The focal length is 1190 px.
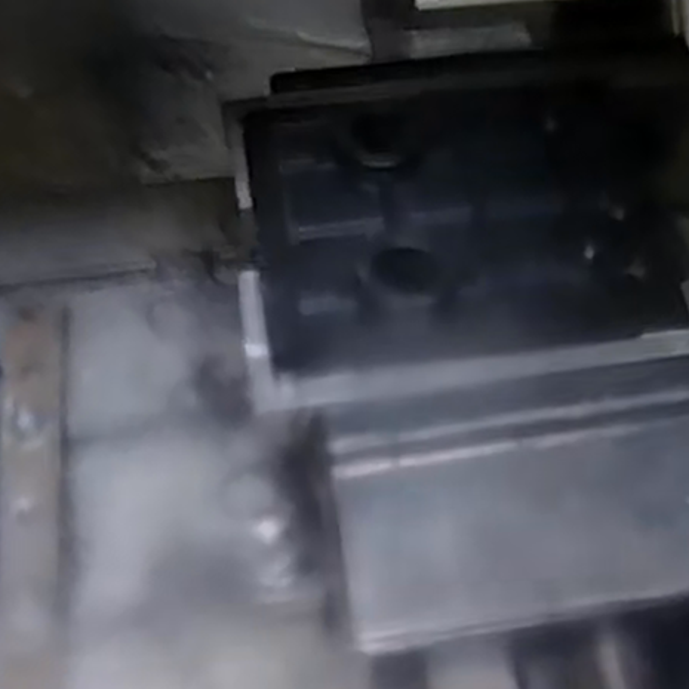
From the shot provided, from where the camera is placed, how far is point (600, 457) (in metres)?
0.662

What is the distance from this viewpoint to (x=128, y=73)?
1.531 m

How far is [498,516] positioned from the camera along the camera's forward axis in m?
0.662

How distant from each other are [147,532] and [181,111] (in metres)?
0.767

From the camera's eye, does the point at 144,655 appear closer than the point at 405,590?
No

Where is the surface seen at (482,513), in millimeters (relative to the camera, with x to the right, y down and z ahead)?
(77, 95, 664)

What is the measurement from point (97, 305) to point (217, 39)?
75.4cm

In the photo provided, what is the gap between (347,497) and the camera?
2.184ft

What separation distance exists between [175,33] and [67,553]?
921 millimetres

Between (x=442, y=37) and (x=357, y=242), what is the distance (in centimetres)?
120.1

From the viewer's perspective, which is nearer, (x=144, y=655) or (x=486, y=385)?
(x=486, y=385)

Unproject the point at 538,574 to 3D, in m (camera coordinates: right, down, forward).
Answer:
(0.107, 0.127, 0.651)

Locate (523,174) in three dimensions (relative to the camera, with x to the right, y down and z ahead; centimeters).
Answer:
(11.4, -10.8, 74.9)

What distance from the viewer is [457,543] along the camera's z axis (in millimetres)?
660

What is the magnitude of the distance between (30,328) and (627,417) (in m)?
0.504

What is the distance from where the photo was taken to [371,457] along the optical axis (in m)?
0.671

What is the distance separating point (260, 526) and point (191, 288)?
0.257 metres

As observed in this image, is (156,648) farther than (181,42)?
No

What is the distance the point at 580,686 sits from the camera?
0.706m

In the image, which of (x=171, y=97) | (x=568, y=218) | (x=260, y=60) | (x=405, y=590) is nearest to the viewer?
(x=405, y=590)

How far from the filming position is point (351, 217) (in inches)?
29.65

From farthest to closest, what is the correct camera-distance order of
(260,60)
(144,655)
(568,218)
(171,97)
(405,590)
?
(260,60), (171,97), (144,655), (568,218), (405,590)

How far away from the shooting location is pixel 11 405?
2.951ft
